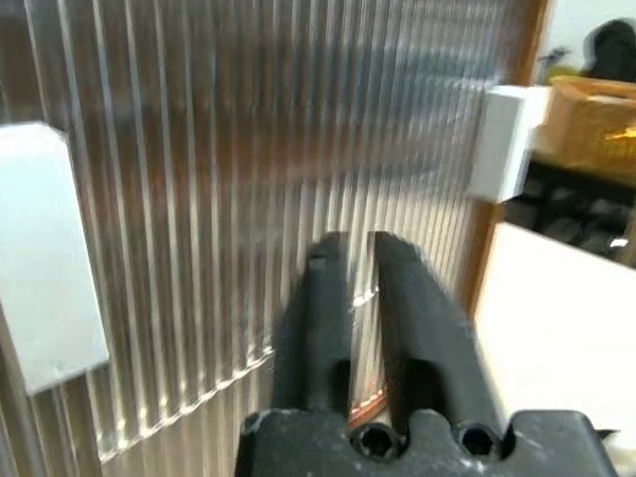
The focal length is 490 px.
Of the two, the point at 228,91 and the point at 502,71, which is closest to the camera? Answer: the point at 228,91
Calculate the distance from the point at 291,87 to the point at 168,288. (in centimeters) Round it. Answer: 7 cm
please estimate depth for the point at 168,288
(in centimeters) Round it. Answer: 14 cm
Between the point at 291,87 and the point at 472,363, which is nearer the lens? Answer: the point at 472,363
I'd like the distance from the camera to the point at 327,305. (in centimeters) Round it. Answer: 8 cm
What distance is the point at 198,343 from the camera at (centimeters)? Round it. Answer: 15 cm
